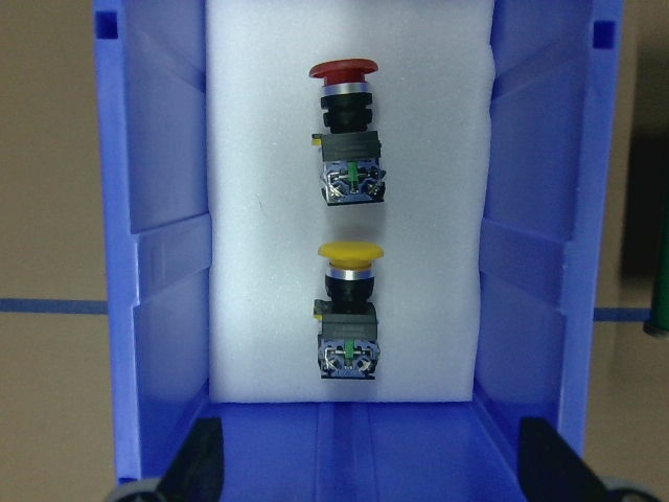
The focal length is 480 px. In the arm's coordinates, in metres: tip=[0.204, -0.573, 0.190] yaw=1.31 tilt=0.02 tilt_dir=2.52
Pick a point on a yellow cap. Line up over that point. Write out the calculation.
Yellow cap: pixel (349, 255)
Where the gripper would land: (359, 332)
Offset right in the picture ≈ -0.005 m
Offset up in the picture ≈ 0.044 m
Picture right, in the arm's axes = (cos(yaw), sin(yaw)) = (cos(1.31), sin(1.31)) = (0.258, 0.966)
Picture up, in the arm's axes = (-sin(yaw), cos(yaw)) = (-0.966, 0.258)
Move = offset right * picture right + offset up * picture up = -0.005 * (0.258, 0.966) + 0.044 * (-0.966, 0.258) = (-0.044, 0.007) m
Goal = tip + move = (0.204, -0.573) + (-0.044, 0.007) = (0.160, -0.566) m
Distance to move = sqrt((-0.044)^2 + 0.007^2) = 0.045 m
Lined up before the move (within 0.02 m)? 0.045 >= 0.02, so no
